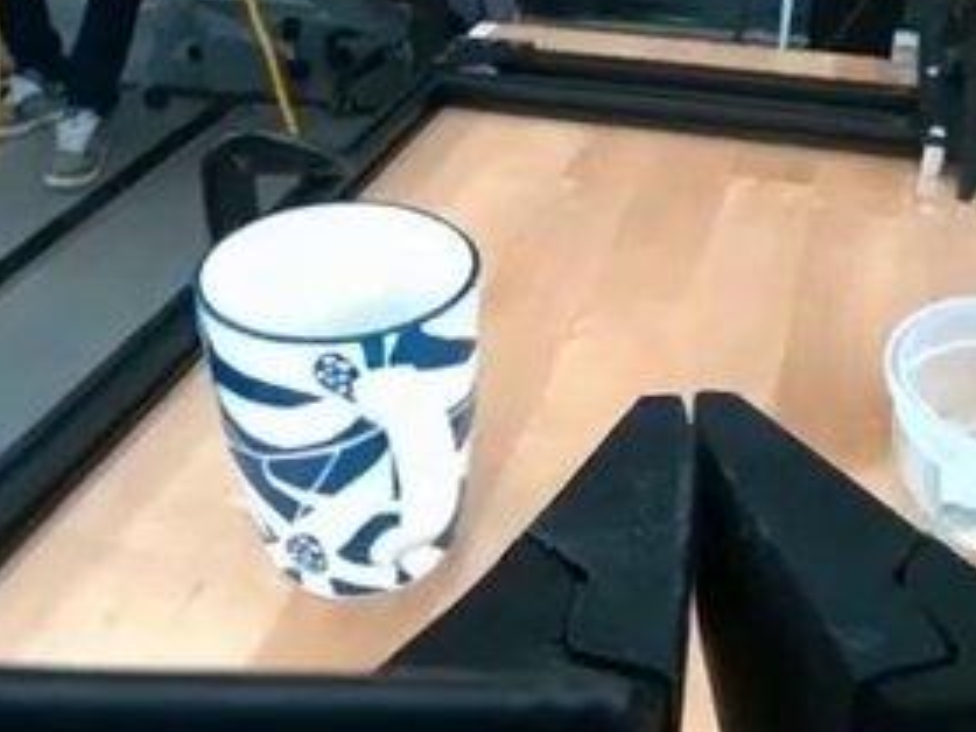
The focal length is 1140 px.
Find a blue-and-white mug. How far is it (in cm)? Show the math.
Location: (341, 278)
Edges: (339, 204), (339, 597)
Apparent size = 597 - 204 = 393 px
Actual size: about 12.7 cm
Depth = focal length * actual size / apparent size = 1140 * 12.7 / 393 = 36.8 cm
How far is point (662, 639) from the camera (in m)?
0.062
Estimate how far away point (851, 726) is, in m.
0.062
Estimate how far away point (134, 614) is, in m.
0.359
